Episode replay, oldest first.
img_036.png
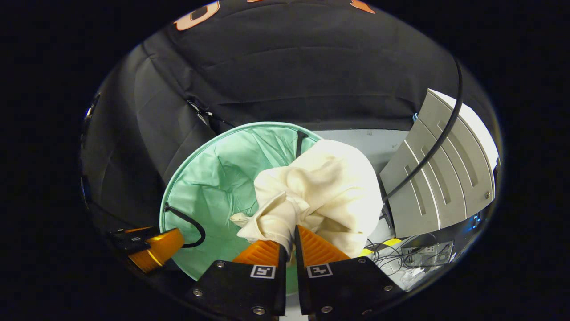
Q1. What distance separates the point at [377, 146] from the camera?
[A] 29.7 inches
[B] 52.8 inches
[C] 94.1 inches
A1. A

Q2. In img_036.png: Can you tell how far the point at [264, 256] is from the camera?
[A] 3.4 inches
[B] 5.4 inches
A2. A

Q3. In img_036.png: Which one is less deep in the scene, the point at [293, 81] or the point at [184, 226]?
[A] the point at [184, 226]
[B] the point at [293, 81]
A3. A

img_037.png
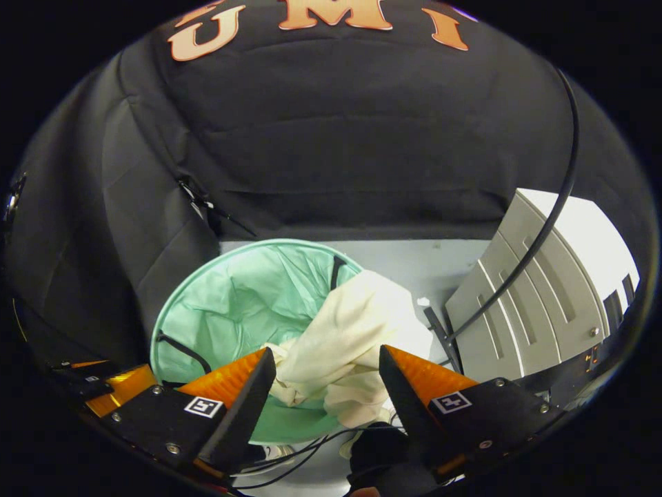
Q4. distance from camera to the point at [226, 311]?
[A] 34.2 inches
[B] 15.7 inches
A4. B

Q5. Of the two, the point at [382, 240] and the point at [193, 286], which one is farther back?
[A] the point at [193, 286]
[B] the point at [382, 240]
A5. B

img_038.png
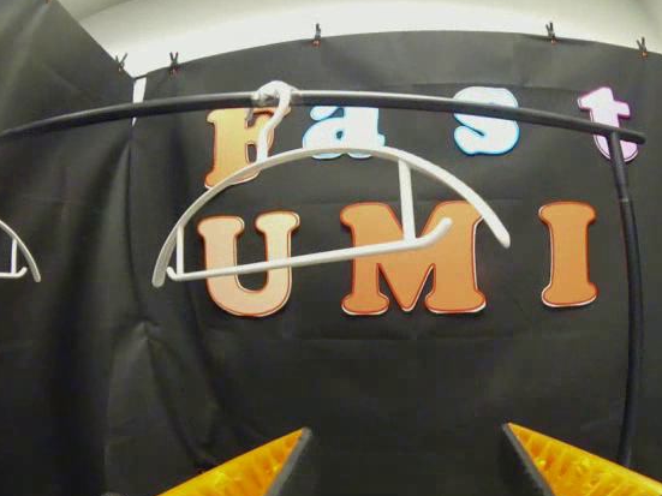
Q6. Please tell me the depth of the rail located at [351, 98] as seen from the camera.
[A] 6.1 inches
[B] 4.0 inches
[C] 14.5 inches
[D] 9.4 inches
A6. C

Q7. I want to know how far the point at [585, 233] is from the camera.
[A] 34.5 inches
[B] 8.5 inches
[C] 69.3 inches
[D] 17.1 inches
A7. A

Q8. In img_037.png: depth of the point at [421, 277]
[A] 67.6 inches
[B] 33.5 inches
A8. B

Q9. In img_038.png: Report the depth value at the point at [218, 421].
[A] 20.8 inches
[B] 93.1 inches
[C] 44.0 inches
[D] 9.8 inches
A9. C

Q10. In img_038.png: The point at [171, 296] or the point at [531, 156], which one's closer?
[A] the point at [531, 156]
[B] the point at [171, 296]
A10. A

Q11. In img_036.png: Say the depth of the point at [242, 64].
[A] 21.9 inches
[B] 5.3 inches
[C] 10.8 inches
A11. A

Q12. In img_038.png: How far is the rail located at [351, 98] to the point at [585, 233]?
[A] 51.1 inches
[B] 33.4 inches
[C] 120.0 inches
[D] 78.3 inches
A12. B

